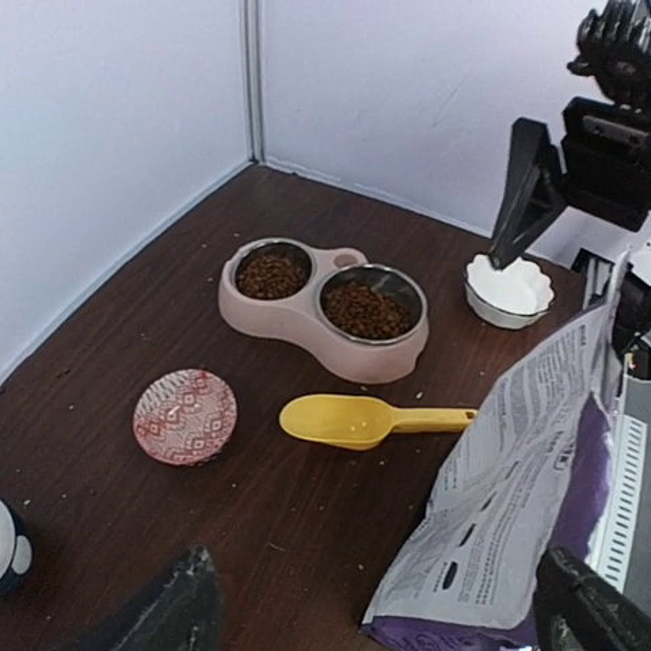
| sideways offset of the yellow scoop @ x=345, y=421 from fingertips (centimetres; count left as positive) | 4 |
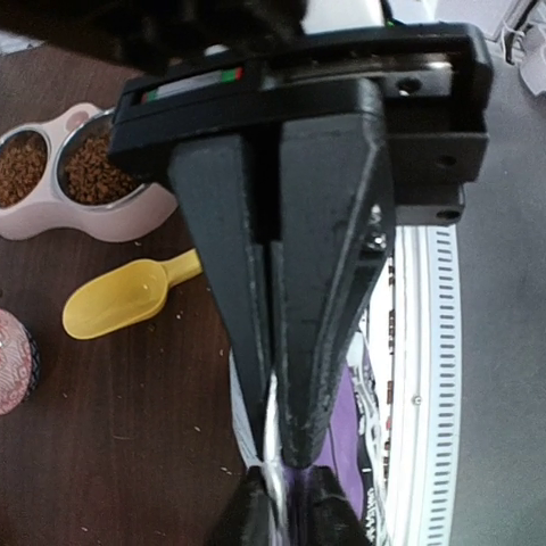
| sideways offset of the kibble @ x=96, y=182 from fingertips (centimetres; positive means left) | 21 |
